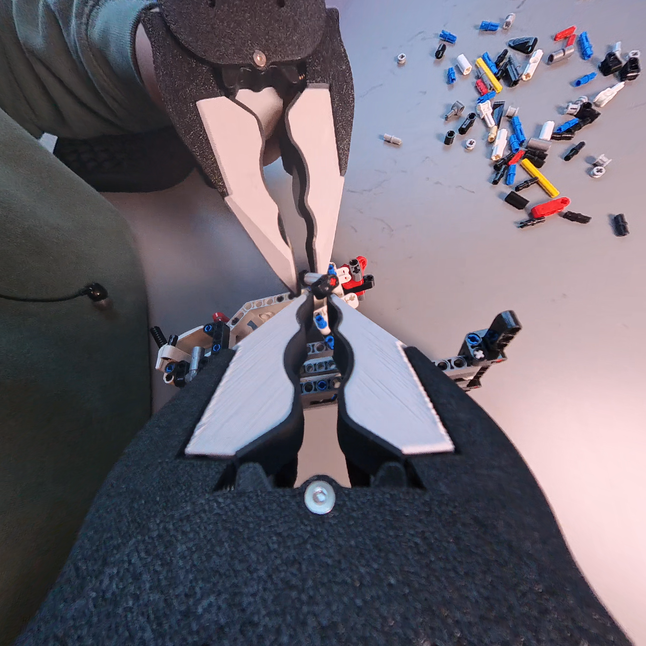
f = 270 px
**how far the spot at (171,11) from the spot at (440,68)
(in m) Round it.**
0.25 meters

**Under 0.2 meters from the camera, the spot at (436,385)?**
yes

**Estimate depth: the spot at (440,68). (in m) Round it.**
0.25 meters

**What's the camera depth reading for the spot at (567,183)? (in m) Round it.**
0.21 meters

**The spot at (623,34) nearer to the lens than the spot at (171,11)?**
no

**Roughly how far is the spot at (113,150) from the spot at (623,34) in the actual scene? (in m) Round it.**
0.48 meters

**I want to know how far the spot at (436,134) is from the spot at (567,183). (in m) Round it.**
0.11 meters

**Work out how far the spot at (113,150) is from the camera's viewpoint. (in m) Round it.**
0.28 meters

